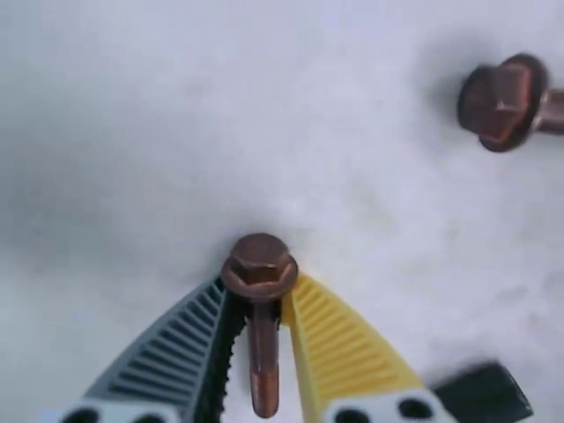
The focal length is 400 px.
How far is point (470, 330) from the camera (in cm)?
13.4
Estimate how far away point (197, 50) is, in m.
0.096
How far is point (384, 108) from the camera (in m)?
0.102
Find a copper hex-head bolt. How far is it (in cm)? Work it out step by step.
Location: (508, 103)
Edges: (499, 65), (522, 143)
Span in the image = √((522 − 499)² + (143 − 65)²) = 81 px
Actual span ≈ 1.7 cm
Depth = focal length × actual span / span in the image = 400 × 1.7 / 81 = 8.4 cm
